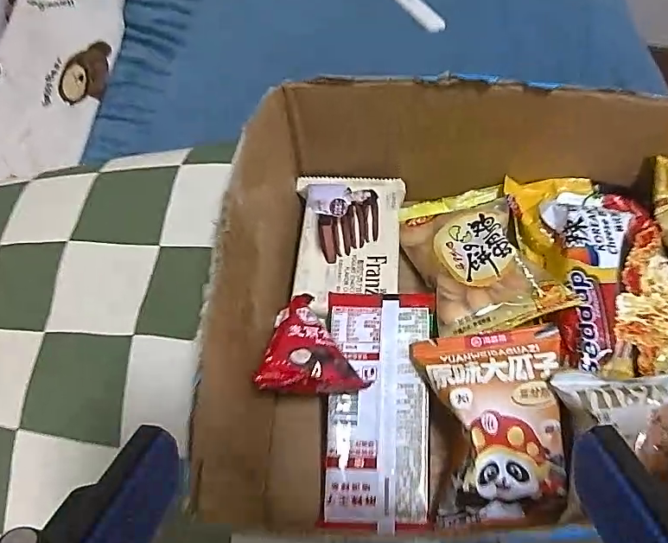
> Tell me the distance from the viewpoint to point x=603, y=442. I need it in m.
Point x=603, y=442 sits about 0.093 m away.
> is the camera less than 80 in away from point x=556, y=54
yes
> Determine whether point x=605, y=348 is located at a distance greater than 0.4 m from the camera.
no
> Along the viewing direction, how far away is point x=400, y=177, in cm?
36.0 cm from the camera.
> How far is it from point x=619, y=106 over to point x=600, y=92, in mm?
About 17 mm apart.
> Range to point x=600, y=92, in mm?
Estimated at 286 mm.
